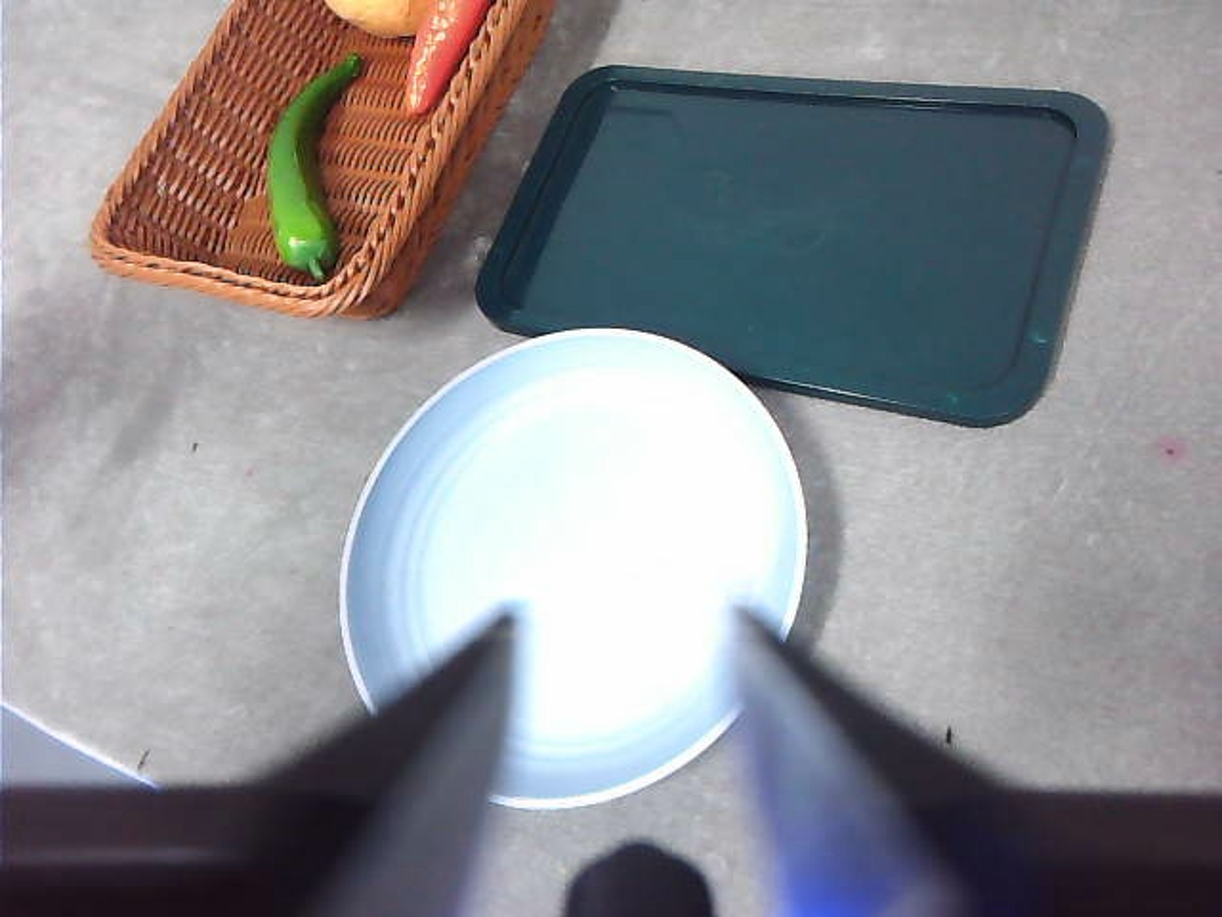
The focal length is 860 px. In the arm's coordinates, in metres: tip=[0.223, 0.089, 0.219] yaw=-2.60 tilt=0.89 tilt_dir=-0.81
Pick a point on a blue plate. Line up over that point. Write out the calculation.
Blue plate: at (573, 553)
Going straight down, the gripper lands at: (772, 791)
Gap right in the image ≈ -0.078 m
Gap up in the image ≈ 0.097 m
Image right, in the arm's axes = (cos(yaw), sin(yaw)) = (cos(-2.60), sin(-2.60)) = (-0.857, -0.516)
Image up, in the arm's axes = (-sin(yaw), cos(yaw)) = (0.516, -0.857)
Move = gap right × image right + gap up × image up = -0.078 × (-0.857, -0.516) + 0.097 × (0.516, -0.857) = (0.117, -0.043) m
Goal = tip + move = (0.223, 0.089) + (0.117, -0.043) = (0.340, 0.046) m
Length of the move = √(0.117² + (-0.043)²) = 0.125 m
Lined up before the move (within 0.02 m)? 0.125 ≥ 0.02, so no
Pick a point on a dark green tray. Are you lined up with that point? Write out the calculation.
Dark green tray: at (802, 228)
Going straight down, the gripper lands at: (772, 791)
Gap right in the image ≈ 0.034 m
Gap up in the image ≈ 0.240 m
Image right, in the arm's axes = (cos(yaw), sin(yaw)) = (cos(-2.60), sin(-2.60)) = (-0.857, -0.516)
Image up, in the arm's axes = (-sin(yaw), cos(yaw)) = (0.516, -0.857)
Move = gap right × image right + gap up × image up = 0.034 × (-0.857, -0.516) + 0.240 × (0.516, -0.857) = (0.095, -0.223) m
Goal = tip + move = (0.223, 0.089) + (0.095, -0.223) = (0.318, -0.134) m
Length of the move = √(0.095² + (-0.223)²) = 0.242 m
Lined up (within 0.02 m)? 0.242 ≥ 0.02, so no
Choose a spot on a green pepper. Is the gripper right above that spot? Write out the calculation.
Green pepper: at (294, 180)
Going straight down, the gripper lands at: (772, 791)
Gap right in the image ≈ -0.221 m
Gap up in the image ≈ 0.301 m
Image right, in the arm's axes = (cos(yaw), sin(yaw)) = (cos(-2.60), sin(-2.60)) = (-0.857, -0.516)
Image up, in the arm's axes = (-sin(yaw), cos(yaw)) = (0.516, -0.857)
Move = gap right × image right + gap up × image up = -0.221 × (-0.857, -0.516) + 0.301 × (0.516, -0.857) = (0.345, -0.144) m
Goal = tip + move = (0.223, 0.089) + (0.345, -0.144) = (0.568, -0.055) m
Length of the move = √(0.345² + (-0.144)²) = 0.374 m
Lined up (within 0.02 m)? 0.374 ≥ 0.02, so no
